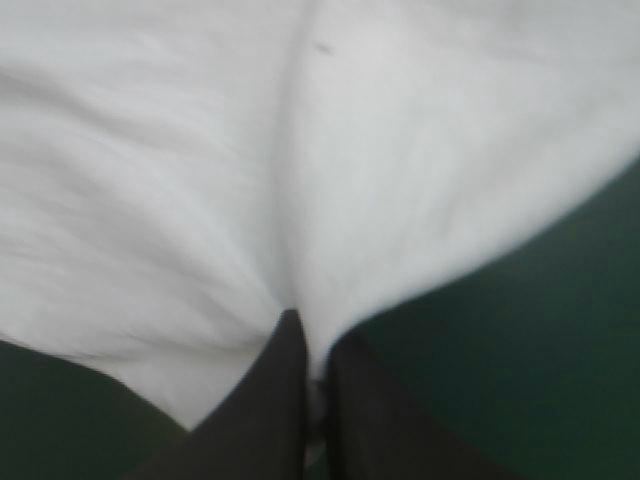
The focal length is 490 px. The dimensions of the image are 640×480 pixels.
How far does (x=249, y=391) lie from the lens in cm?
8.1

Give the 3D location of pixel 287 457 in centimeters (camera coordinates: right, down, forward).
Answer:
(-0.4, 3.1, 6.3)

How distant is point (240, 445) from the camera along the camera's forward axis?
0.065 metres

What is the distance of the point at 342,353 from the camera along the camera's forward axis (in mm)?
94

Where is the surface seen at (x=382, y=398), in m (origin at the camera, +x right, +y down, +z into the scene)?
(0.011, 0.029, 0.079)

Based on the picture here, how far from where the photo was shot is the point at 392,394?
8.1 centimetres

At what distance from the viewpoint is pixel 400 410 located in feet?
0.249

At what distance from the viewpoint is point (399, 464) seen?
0.061 meters

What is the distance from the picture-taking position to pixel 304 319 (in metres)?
0.110

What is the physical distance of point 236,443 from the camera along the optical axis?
0.217ft

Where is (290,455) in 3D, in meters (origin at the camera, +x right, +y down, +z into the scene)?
(-0.003, 0.031, 0.064)

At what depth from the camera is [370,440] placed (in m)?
0.067
